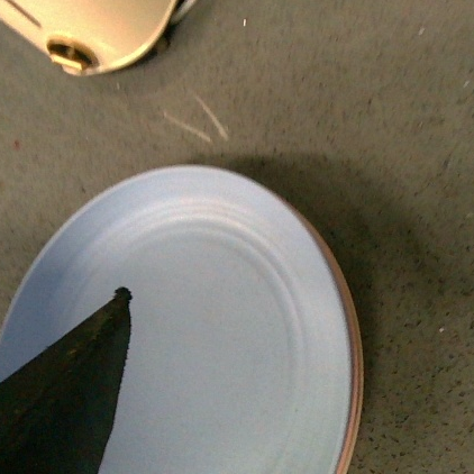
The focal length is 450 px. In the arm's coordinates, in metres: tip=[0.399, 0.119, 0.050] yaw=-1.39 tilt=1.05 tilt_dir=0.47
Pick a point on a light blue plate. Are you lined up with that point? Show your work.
Light blue plate: at (240, 370)
Going straight down, the gripper lands at: (418, 373)
Error right in the picture ~ -0.089 m
Error up in the picture ~ 0.003 m
Picture right, in the arm's axes = (cos(yaw), sin(yaw)) = (cos(-1.39), sin(-1.39)) = (0.180, -0.984)
Picture up, in the arm's axes = (-sin(yaw), cos(yaw)) = (0.984, 0.180)
Move = error right * picture right + error up * picture up = -0.089 * (0.180, -0.984) + 0.003 * (0.984, 0.180) = (-0.013, 0.088) m
Target = tip + move = (0.399, 0.119) + (-0.013, 0.088) = (0.386, 0.207) m
Distance to move = sqrt((-0.013)**2 + 0.088**2) = 0.089 m
Lined up (within 0.02 m)? 0.089 >= 0.02, so no
